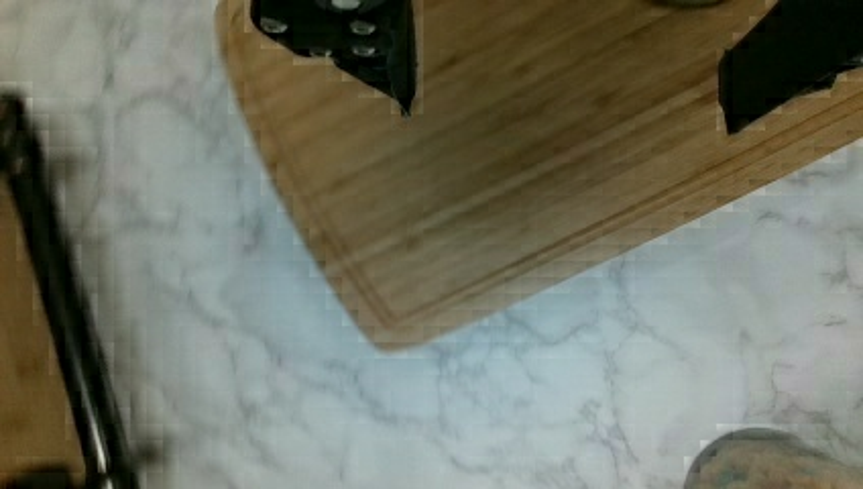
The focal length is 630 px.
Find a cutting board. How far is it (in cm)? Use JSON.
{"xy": [562, 151], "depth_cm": 40.7}
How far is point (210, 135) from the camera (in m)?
0.465
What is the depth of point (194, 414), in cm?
45.3
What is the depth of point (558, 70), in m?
0.410
